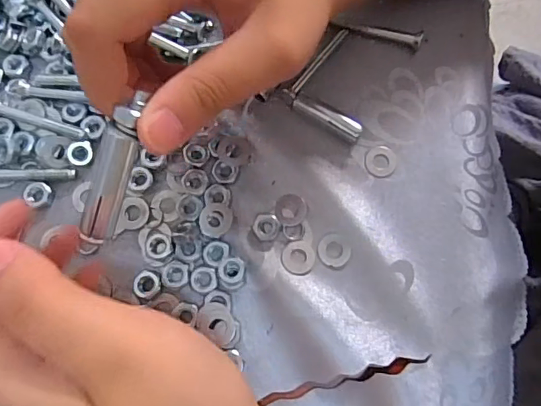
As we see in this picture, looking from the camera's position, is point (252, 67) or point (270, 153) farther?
point (270, 153)

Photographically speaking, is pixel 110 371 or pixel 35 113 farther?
pixel 35 113

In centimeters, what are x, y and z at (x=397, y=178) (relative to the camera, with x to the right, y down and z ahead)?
(6.8, -1.3, 25.2)

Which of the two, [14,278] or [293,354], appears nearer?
[14,278]

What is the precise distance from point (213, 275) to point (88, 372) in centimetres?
10.7

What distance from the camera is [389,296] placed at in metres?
0.238

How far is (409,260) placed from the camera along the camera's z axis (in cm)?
24.2

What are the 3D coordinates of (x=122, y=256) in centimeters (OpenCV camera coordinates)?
(-7.3, 2.6, 24.3)

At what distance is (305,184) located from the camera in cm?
25.1

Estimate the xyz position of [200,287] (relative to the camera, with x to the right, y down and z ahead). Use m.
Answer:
(-0.034, 0.041, 0.239)

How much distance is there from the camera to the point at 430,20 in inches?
10.59

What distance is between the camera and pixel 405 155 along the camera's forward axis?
0.836ft

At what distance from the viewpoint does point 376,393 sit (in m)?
0.228

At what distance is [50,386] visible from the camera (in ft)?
0.448

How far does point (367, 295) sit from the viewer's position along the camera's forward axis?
0.784 ft

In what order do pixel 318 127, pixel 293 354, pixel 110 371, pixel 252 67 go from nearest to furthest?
pixel 110 371
pixel 252 67
pixel 293 354
pixel 318 127

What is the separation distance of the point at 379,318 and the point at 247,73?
0.460ft

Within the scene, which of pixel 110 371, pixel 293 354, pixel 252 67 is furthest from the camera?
pixel 293 354

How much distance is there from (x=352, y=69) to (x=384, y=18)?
0.118 ft

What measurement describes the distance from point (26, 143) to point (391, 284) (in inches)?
7.95

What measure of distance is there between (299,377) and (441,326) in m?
0.073

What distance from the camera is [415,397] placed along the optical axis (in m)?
0.228

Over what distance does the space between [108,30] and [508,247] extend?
8.82 inches
